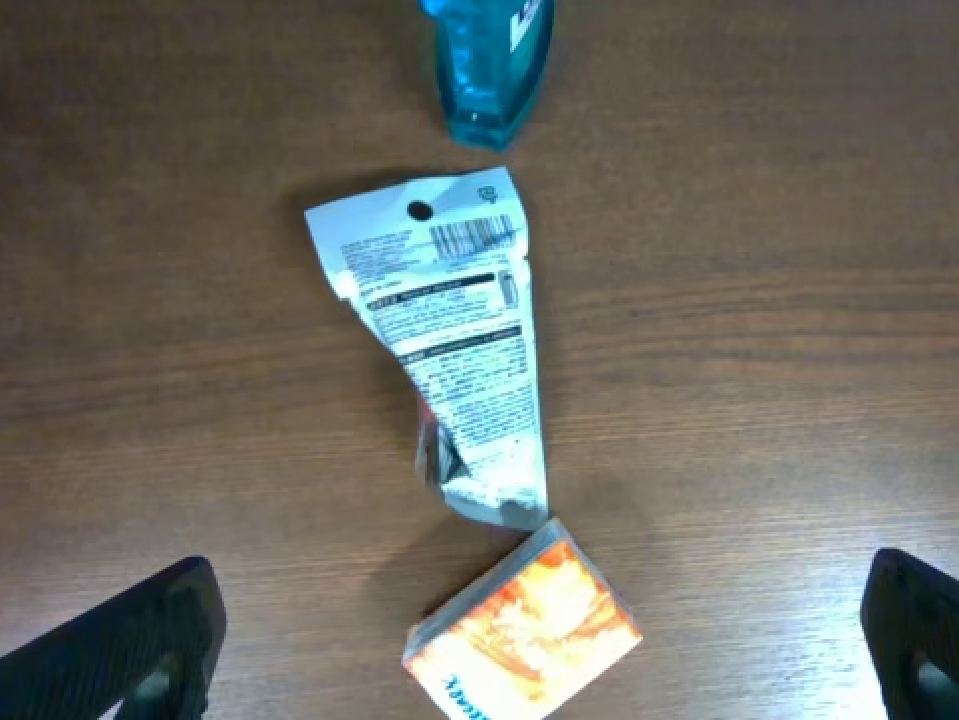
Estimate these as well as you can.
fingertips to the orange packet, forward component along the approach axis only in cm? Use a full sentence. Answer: The axial distance from the jaws to the orange packet is 9.6 centimetres.
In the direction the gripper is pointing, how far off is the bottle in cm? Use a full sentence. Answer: Looking down the gripper's axis, the fingertips are behind the bottle by 14.3 centimetres.
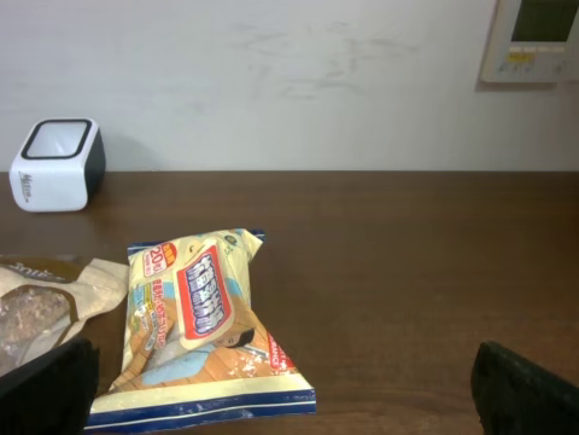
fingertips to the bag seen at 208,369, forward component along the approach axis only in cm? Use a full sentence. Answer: The axial distance from the jaws to the bag seen at 208,369 is 10.3 centimetres.
